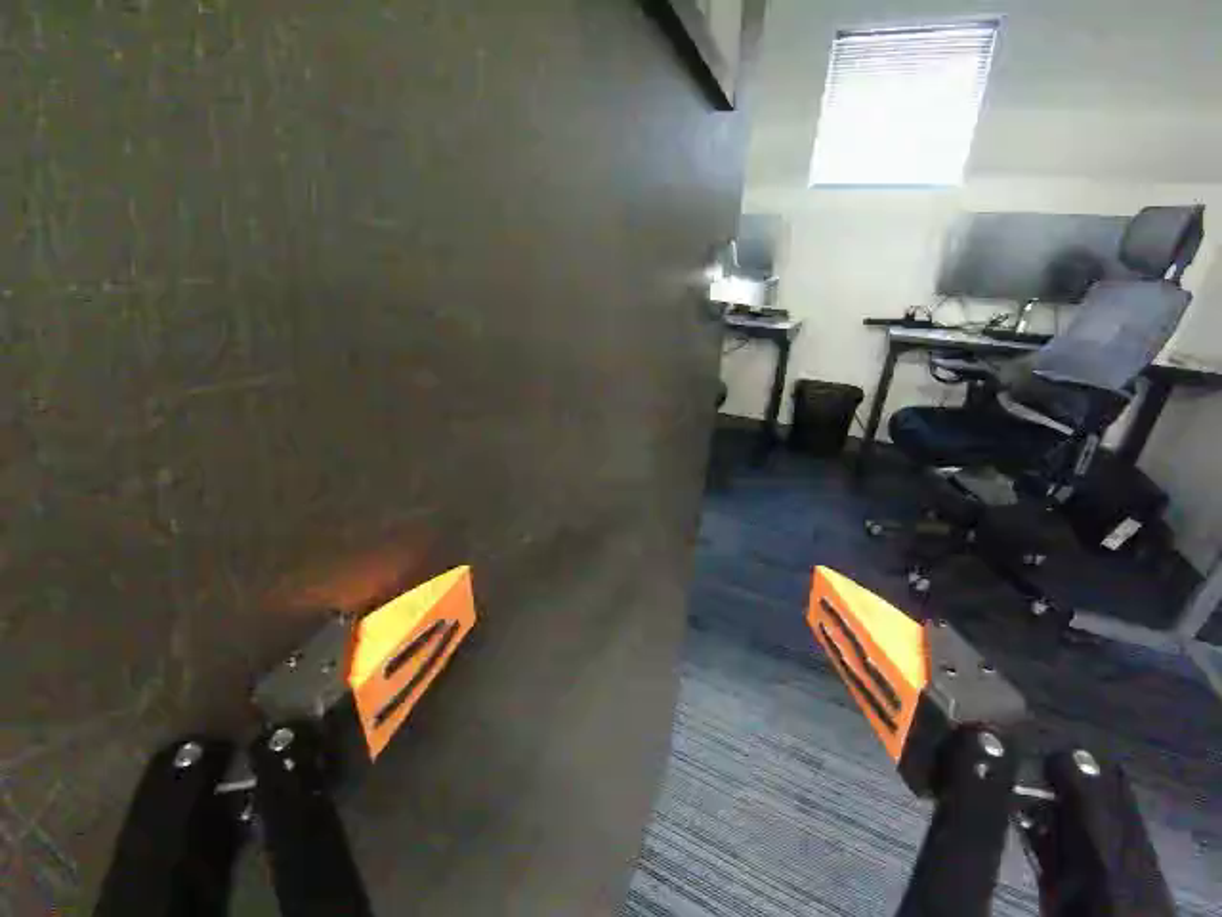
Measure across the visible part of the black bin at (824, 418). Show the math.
True size: about 33.4 cm
Opposite edges: (792, 414), (851, 422)
Size in pixels = sqrt((851 - 792)^2 + (422 - 414)^2) = 60 px
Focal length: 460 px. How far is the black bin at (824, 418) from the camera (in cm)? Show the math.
Depth = focal length * true size / size in pixels = 460 * 33.4 / 60 = 256.1 cm
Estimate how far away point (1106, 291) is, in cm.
143.9
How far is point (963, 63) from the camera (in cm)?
203.6
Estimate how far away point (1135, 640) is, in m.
1.353
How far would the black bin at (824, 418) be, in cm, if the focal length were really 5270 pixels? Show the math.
Depth = focal length * true size / size in pixels = 5270 * 33.4 / 60 = 2933.6 cm
